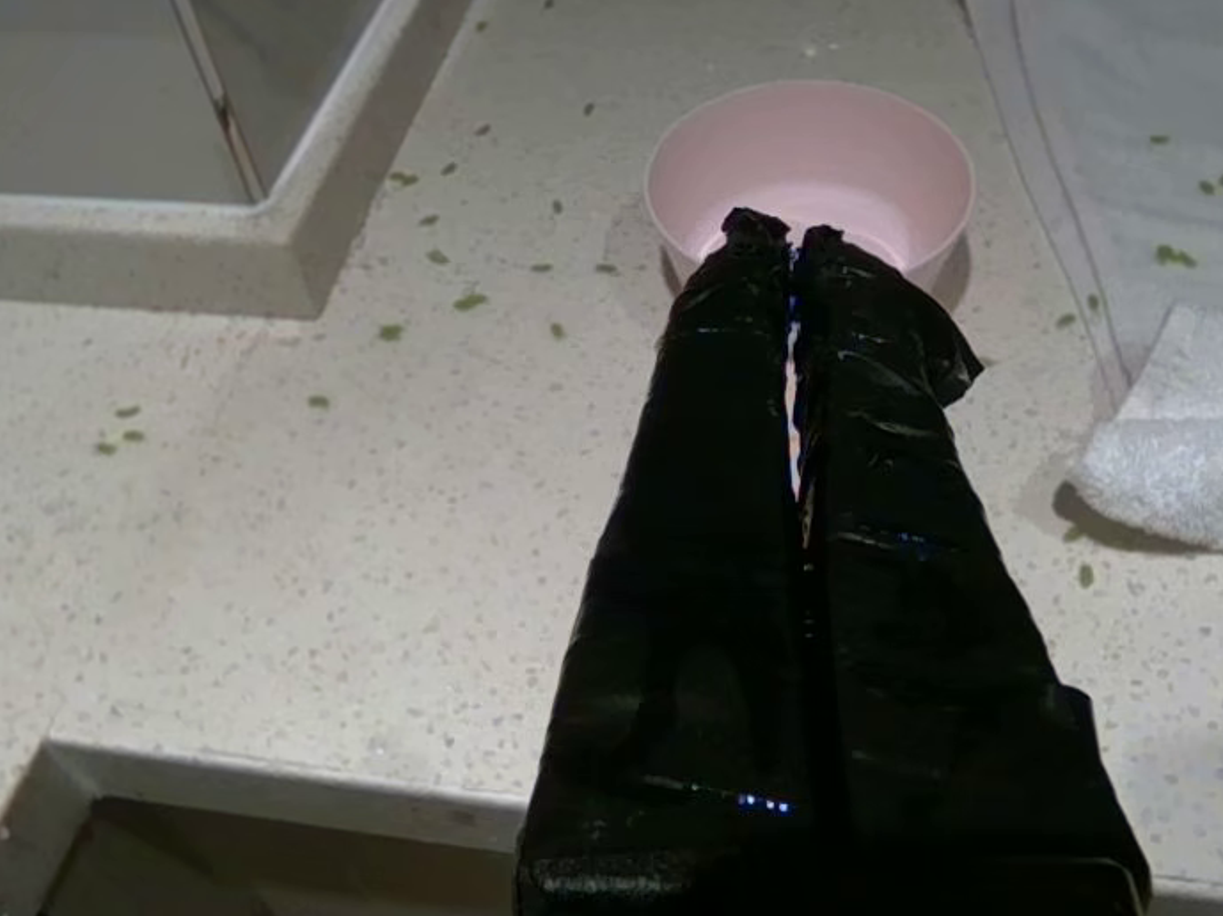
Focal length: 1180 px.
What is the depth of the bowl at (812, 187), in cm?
42.4
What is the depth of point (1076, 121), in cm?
49.7
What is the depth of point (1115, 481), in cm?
34.2
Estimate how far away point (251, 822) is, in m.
0.340
